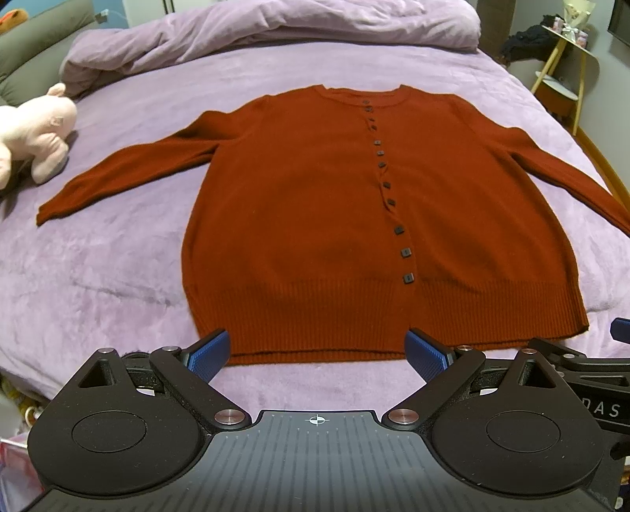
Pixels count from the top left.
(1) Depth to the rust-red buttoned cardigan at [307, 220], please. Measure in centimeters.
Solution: 32.2 centimeters
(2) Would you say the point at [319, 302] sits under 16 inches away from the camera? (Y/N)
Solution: Y
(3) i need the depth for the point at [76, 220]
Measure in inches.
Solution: 14.2 inches
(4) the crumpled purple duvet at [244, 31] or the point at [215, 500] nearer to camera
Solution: The point at [215, 500]
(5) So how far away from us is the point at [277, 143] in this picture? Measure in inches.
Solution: 16.3 inches
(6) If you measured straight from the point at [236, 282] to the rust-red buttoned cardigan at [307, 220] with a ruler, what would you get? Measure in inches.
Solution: 4.0 inches
